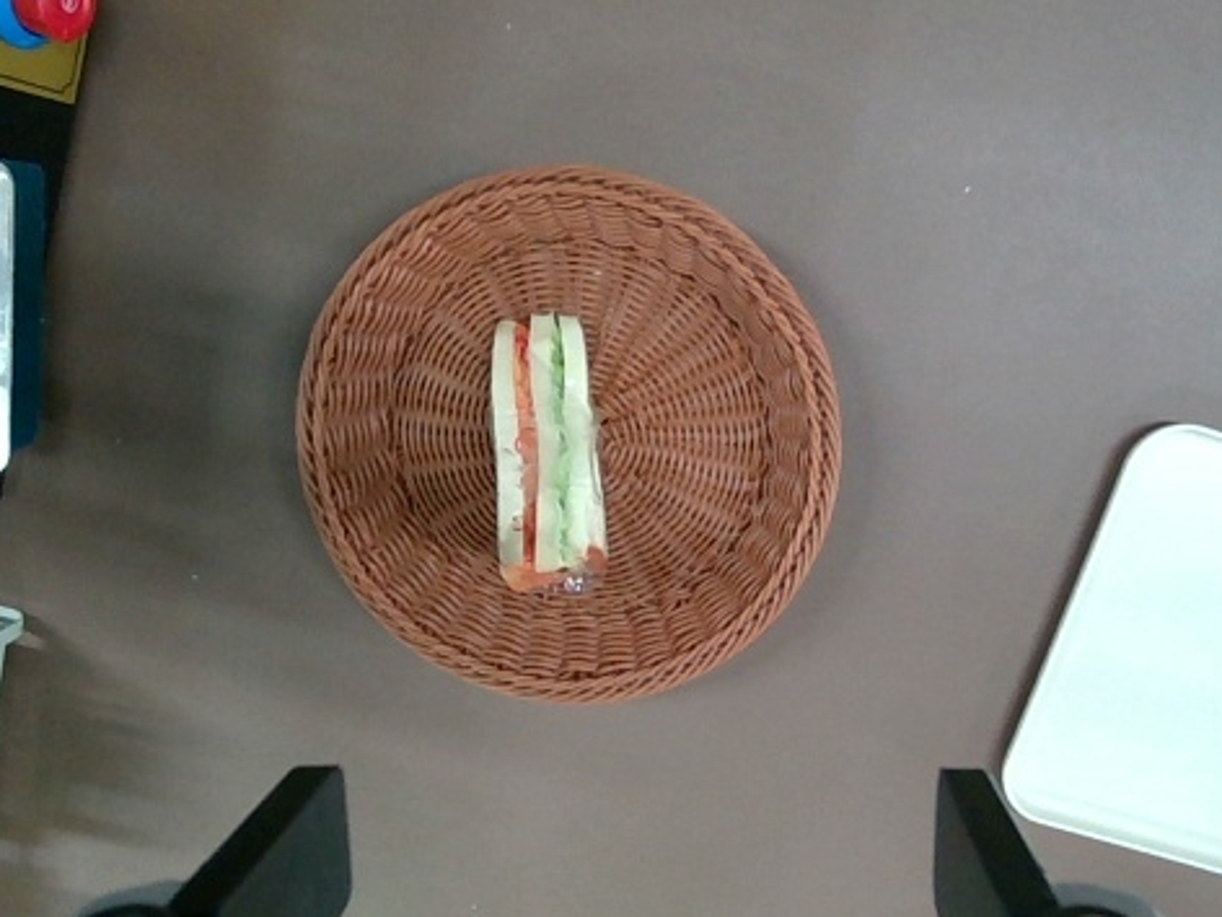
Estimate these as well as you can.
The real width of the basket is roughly 29.5 cm.
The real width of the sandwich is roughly 5.1 cm.
